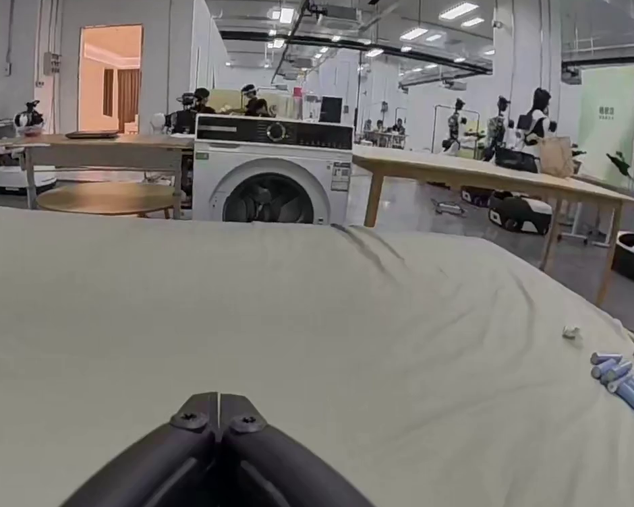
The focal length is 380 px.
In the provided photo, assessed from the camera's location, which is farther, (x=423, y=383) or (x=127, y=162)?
(x=127, y=162)

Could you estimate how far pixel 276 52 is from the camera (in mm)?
7261

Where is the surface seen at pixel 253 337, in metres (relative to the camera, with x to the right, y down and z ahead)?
(-0.077, 0.106, 0.472)

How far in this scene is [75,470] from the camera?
228 mm

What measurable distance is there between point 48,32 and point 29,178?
505.1 cm

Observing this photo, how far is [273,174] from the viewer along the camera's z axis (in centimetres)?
137.5

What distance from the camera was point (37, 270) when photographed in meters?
0.524

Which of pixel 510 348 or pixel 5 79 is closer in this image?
pixel 510 348

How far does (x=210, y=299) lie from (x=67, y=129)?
647.7 cm

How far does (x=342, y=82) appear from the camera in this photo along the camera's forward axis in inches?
296.36

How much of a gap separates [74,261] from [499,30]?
24.169 ft

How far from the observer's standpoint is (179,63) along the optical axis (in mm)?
5363

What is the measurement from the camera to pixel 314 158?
1.370m

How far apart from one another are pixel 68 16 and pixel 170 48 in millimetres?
1946

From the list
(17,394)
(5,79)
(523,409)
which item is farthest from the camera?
(5,79)

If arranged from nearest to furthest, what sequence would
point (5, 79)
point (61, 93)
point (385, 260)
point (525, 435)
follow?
point (525, 435), point (385, 260), point (5, 79), point (61, 93)

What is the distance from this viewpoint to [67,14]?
4.542 metres

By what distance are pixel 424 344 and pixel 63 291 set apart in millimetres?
526

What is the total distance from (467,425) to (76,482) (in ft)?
1.201

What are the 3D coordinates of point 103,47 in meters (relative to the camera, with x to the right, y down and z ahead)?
(-3.584, -3.672, 5.328)

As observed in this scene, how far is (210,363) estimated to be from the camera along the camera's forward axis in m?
0.404

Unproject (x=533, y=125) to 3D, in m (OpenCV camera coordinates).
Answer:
(2.410, -1.294, 3.670)
